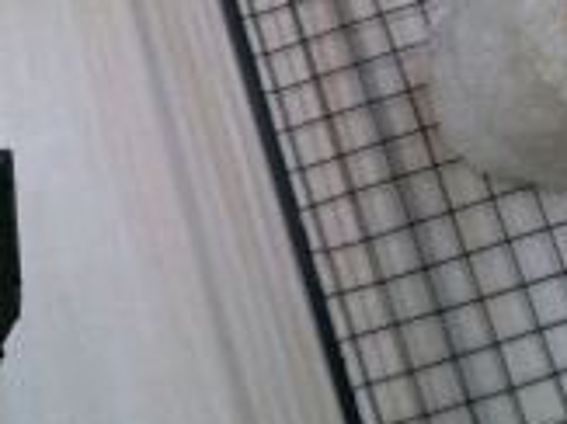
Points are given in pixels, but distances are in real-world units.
Euclidean distance pixel [433, 356] to pixel [133, 311]: 3.6 inches
pixel [318, 88] observed depth: 9.4 inches
pixel [255, 314] distance from viewpoint: 9.2 inches
distance camera to pixel [133, 311]: 9.2 inches
pixel [426, 119] depth: 9.3 inches
